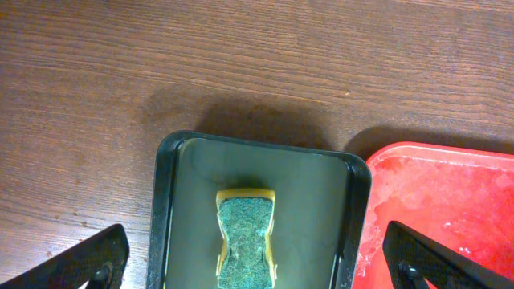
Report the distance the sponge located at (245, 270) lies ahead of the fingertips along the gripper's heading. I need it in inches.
About 3.8 in, forward only.
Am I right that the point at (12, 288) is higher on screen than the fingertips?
Nope.
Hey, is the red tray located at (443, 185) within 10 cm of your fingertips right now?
nope
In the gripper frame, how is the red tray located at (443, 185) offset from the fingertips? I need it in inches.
The gripper should go 7.5 in right, 3.2 in down and 5.8 in forward.
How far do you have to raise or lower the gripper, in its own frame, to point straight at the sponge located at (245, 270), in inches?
The up/down offset of the sponge located at (245, 270) from the tool axis, in the gripper's frame, is 5.6 in down.
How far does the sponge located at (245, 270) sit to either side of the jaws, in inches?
Looks like 0.4 in left.
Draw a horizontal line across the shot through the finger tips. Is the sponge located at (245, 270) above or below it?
In the shot, the sponge located at (245, 270) is below the finger tips.
